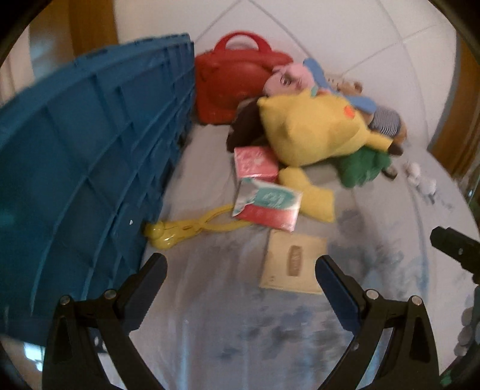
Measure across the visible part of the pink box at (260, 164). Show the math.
Real span ≈ 8.5 cm
Edges: (234, 164), (278, 164)
Span in the image = 278 - 234 = 44 px
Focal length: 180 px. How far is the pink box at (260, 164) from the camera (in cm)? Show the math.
Distance = focal length * real span / span in the image = 180 * 8.5 / 44 = 34.8 cm
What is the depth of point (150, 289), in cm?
8.5
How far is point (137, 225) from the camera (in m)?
0.189
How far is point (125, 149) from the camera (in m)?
0.159
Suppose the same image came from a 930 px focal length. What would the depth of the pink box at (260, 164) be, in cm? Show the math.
Distance = focal length * real span / span in the image = 930 * 8.5 / 44 = 179.7 cm
